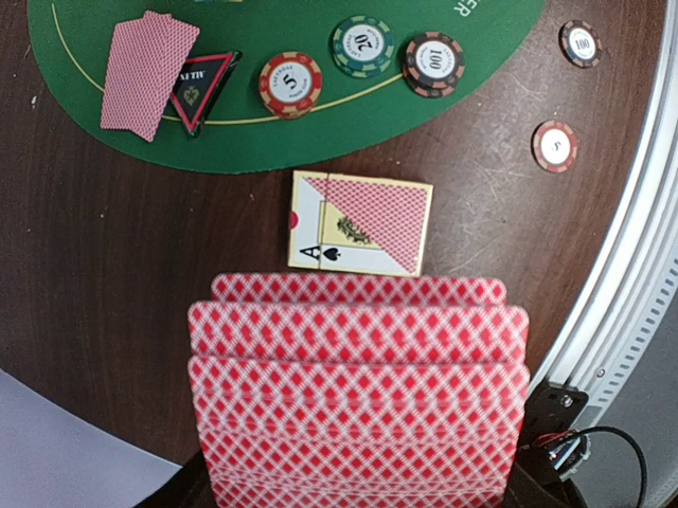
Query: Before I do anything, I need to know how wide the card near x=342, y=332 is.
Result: The card near x=342, y=332 measures 10 millimeters across.
